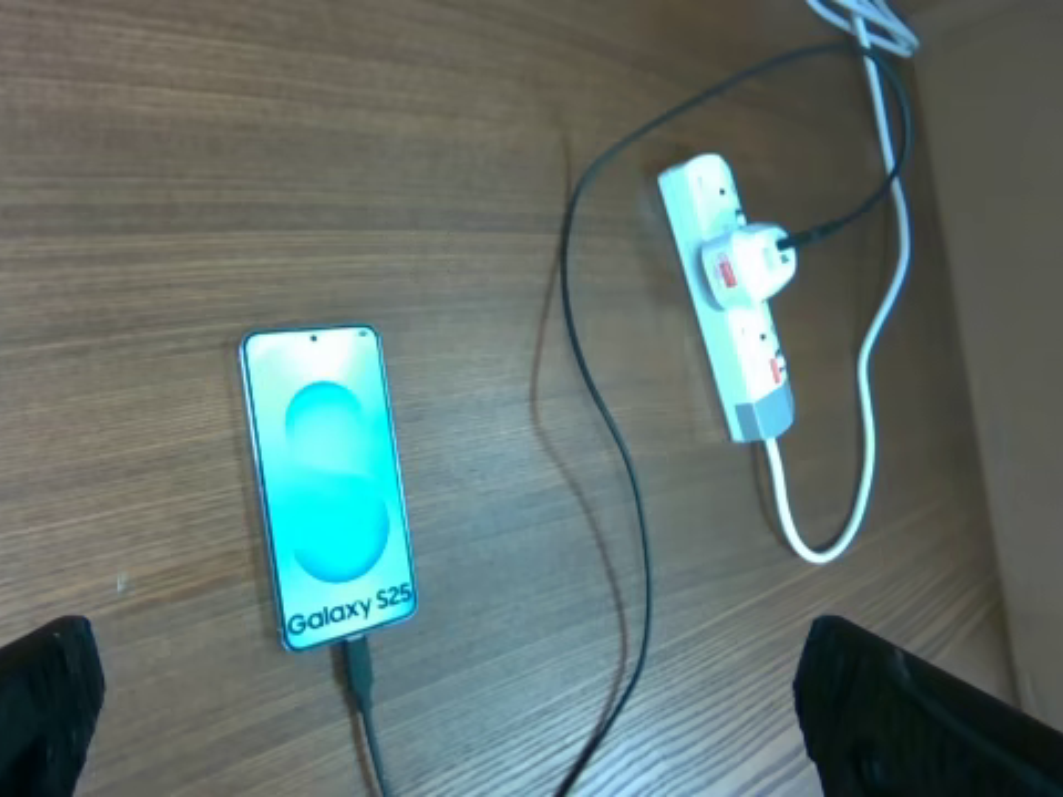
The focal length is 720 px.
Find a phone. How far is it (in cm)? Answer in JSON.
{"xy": [313, 368], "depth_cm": 33.5}
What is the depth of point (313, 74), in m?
0.361
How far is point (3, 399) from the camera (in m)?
0.273
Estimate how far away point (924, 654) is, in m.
0.656
